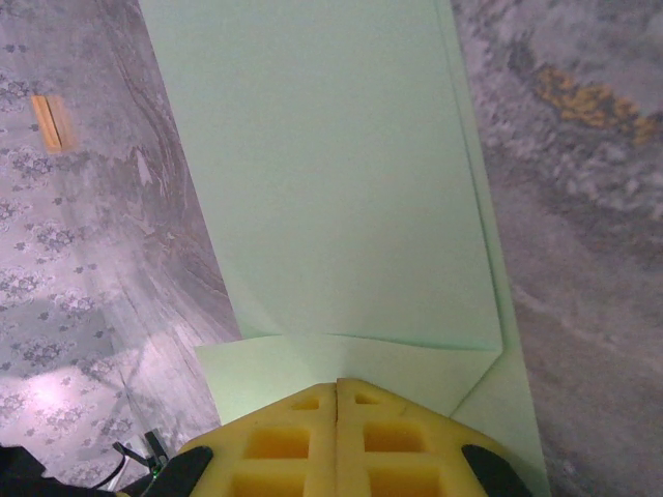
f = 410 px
Find the depth of the spot at pixel 39,406. Answer in a sentence.
It's 64.3 cm away.
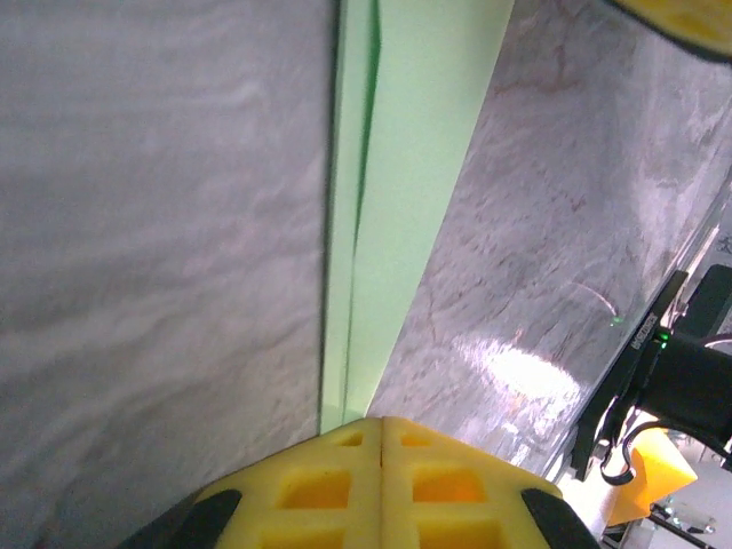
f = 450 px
Find the depth of the spot at pixel 224,363. Answer in a sentence.
It's 6.1 cm away.
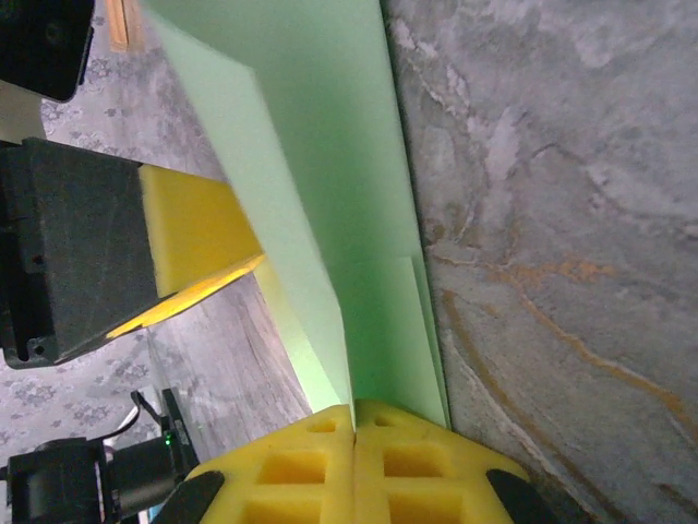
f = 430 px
Find the depth of the spot at pixel 166,126. Answer in a sentence.
It's 29.6 cm away.
